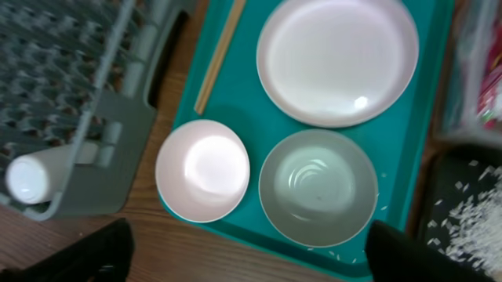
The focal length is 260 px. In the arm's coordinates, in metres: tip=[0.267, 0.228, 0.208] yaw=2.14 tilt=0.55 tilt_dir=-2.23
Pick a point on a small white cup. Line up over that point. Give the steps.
Small white cup: at (37, 171)
Spot straight below the gripper: (287, 183)
Offset right in the picture ≈ -0.272 m
Offset up in the picture ≈ 0.015 m
Picture right, in the arm's axes = (cos(yaw), sin(yaw)) = (cos(2.14), sin(2.14)) = (-0.539, 0.842)
Picture up, in the arm's axes = (-sin(yaw), cos(yaw)) = (-0.842, -0.539)
Move = offset right · picture right + offset up · picture up = -0.272 · (-0.539, 0.842) + 0.015 · (-0.842, -0.539) = (0.134, -0.237) m
New position = tip + move = (0.267, 0.228) + (0.134, -0.237) = (0.401, -0.009) m
Distance to move = √(0.134² + (-0.237)²) = 0.272 m
Lined up to begin with (within 0.02 m)? 0.272 ≥ 0.02, so no
